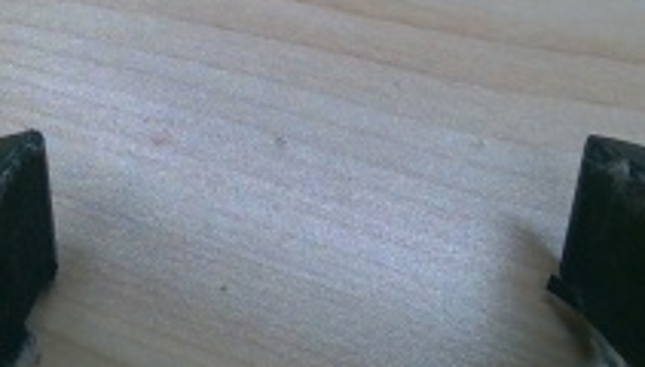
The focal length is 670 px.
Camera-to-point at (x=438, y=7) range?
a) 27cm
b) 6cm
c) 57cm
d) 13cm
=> d) 13cm
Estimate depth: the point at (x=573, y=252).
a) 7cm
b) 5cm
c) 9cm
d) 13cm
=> c) 9cm
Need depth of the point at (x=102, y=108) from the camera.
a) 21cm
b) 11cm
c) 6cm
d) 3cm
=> b) 11cm
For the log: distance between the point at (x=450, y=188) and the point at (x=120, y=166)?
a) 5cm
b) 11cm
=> a) 5cm
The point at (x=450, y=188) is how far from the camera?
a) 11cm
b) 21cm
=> a) 11cm
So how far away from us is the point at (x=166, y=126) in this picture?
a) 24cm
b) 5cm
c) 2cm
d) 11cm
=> d) 11cm
